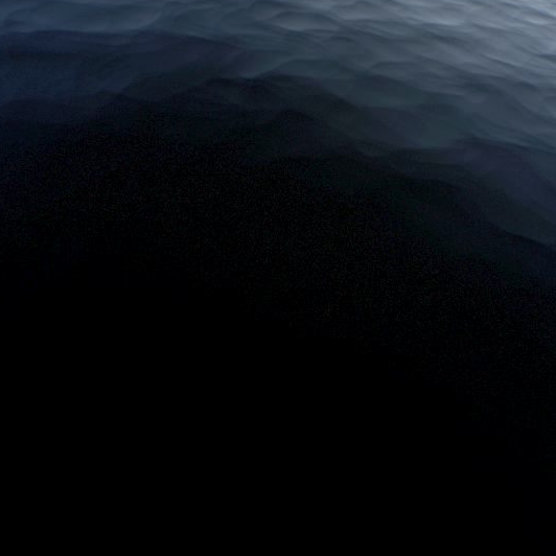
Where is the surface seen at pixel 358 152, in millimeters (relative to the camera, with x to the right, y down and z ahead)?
(4077, -6359, 16434)

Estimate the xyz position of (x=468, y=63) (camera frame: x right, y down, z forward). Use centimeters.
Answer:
(1452, -1640, 2451)

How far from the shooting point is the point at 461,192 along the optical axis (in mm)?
15813

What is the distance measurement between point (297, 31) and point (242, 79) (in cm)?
844

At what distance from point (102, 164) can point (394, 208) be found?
12.3 meters

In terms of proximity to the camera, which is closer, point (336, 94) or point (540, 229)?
point (540, 229)

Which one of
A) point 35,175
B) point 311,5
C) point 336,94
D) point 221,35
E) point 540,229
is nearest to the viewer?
point 35,175

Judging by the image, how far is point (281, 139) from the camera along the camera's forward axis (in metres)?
16.1

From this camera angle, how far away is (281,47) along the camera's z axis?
21463 millimetres

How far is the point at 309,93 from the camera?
61.6 ft

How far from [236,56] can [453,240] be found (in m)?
16.5

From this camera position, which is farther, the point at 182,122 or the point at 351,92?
the point at 351,92

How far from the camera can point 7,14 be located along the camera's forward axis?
18868 mm

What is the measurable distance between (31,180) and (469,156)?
20.4 meters

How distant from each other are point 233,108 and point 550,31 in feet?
120

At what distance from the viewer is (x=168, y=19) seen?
841 inches

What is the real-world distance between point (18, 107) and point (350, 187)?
14969mm

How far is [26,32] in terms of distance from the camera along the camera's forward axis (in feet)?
59.3

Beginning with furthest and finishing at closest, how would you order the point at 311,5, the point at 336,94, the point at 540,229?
the point at 311,5 > the point at 336,94 > the point at 540,229

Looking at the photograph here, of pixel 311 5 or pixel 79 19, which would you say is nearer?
pixel 79 19

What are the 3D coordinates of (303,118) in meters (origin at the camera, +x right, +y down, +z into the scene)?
(1.38, -8.46, 17.36)

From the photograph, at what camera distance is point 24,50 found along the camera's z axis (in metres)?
17.2

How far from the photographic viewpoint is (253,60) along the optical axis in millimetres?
20004
